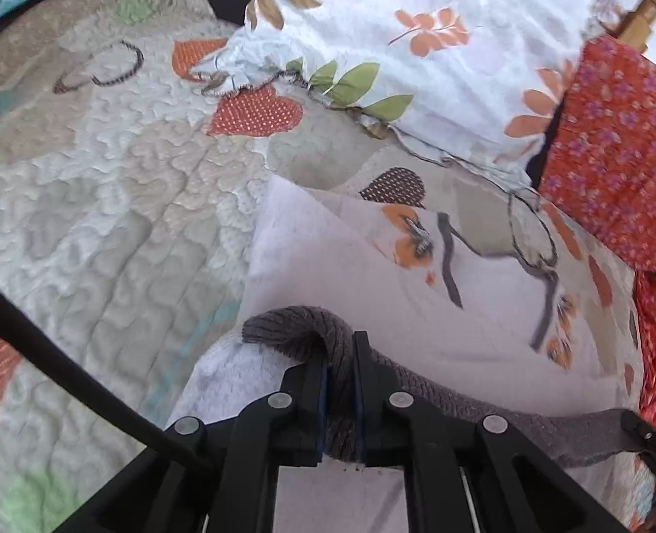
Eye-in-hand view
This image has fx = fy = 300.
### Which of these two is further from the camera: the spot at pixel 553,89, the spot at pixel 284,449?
The spot at pixel 553,89

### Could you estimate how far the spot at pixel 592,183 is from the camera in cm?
36.2 cm

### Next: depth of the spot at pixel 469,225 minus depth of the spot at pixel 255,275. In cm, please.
10.2 cm

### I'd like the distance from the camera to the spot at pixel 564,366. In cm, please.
22.6 cm

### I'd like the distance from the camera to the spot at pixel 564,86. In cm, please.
23.4 cm

